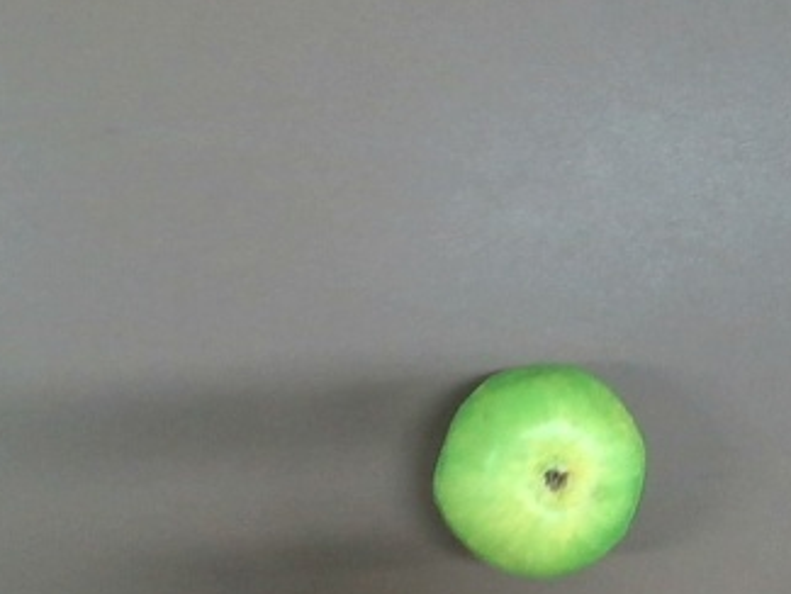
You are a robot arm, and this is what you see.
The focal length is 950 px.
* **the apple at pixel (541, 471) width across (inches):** 2.9
